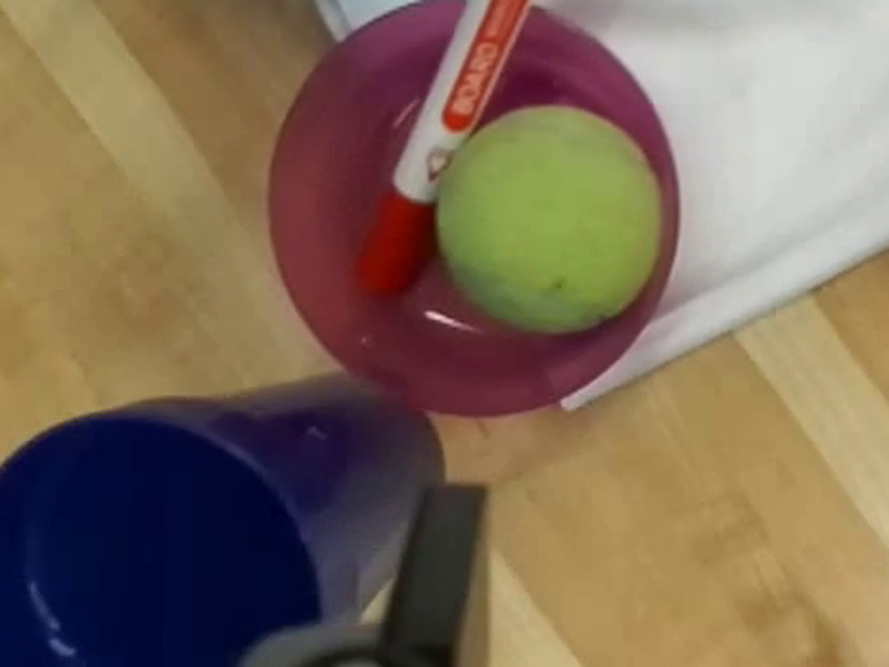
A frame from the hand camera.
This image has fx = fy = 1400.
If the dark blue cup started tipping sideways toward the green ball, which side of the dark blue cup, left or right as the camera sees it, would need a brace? Right
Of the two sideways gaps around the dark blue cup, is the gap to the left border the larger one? No
